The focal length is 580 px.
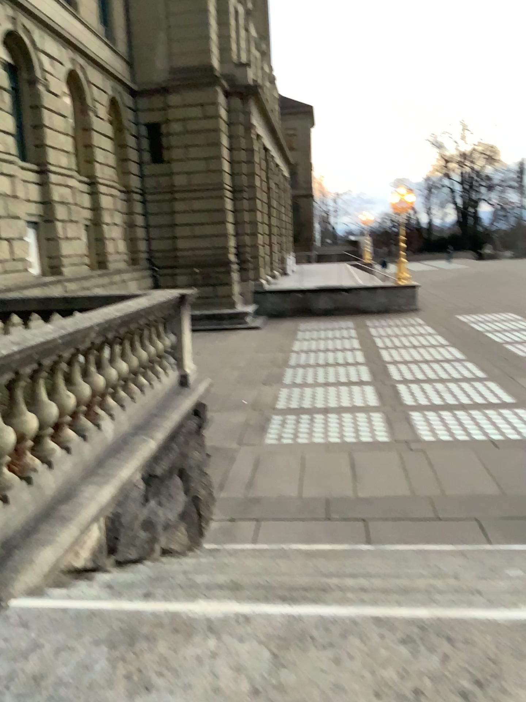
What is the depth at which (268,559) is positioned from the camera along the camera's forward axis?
4.26 m

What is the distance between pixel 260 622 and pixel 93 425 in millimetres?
2427

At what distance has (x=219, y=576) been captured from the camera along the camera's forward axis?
3.81 meters

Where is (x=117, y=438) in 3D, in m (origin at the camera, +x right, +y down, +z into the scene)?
(-1.15, 0.76, 4.66)

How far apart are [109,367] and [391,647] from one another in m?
3.25

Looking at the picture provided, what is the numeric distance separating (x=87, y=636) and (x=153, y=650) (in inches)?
11.8

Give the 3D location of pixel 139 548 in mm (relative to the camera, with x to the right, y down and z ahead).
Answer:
(-953, 1600, 4539)

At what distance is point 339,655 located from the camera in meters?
2.18

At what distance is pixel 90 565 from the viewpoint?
12.2 feet

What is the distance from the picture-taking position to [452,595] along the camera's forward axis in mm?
3371

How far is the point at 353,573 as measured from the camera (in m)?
3.88

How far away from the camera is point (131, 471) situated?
443 centimetres

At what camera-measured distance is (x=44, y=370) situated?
3.67 metres

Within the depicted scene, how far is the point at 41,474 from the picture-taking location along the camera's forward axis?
11.7ft

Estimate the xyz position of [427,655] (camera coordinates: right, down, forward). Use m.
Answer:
(0.62, 1.16, 2.17)
